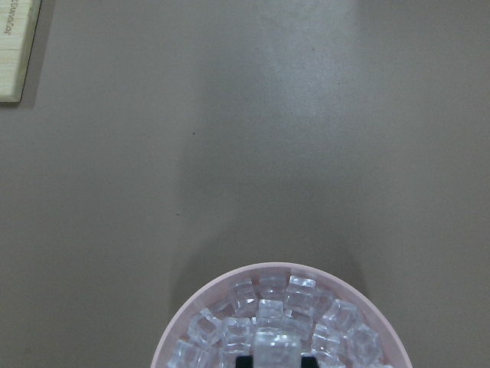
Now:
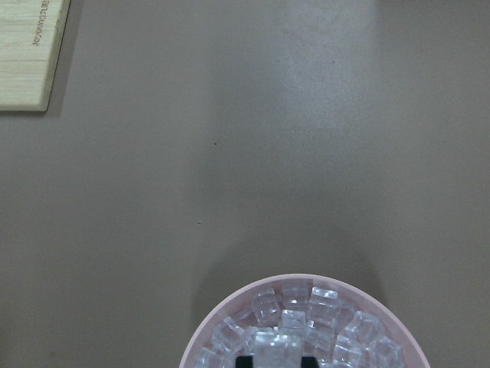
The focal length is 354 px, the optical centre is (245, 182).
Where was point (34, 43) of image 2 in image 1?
[5, 32]
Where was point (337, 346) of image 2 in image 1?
[315, 334]
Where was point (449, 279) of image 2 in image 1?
[429, 266]
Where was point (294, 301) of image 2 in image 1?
[271, 290]
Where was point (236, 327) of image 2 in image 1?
[214, 318]
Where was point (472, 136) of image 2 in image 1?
[451, 122]
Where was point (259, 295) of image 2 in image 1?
[236, 285]
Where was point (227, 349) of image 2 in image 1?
[204, 341]
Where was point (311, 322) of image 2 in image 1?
[289, 311]
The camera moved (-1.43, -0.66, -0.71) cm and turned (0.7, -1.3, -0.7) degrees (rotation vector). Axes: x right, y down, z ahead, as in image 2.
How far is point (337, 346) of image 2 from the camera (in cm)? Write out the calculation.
In image 1: (315, 334)
Lens distortion: small
With the camera's turn undone = (315, 334) rotated by (-0.7, 1.3, 0.7) degrees = (322, 341)
Disparity in x = 322 - 337 = -15 px
Pixels from centre = 322 - 245 = 77 px
Depth = (focal length * move right - pixels from centre * move ahead) / disparity = (354 * (-1.43) - 77 * (-0.71)) / (-15) = (-506.22 - (-54.67)) / (-15) = -451.55 / (-15) = 30.1 cm
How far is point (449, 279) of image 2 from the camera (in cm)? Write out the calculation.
In image 1: (429, 266)
Lens distortion: small
With the camera's turn undone = (429, 266) rotated by (-0.7, 1.3, 0.7) degrees = (439, 274)
Disparity in x = 439 - 449 = -10 px
Pixels from centre = 439 - 245 = 194 px
Depth = (focal length * move right - pixels from centre * move ahead) / disparity = (354 * (-1.43) - 194 * (-0.71)) / (-10) = (-506.22 - (-137.74)) / (-10) = -368.48 / (-10) = 36.8 cm
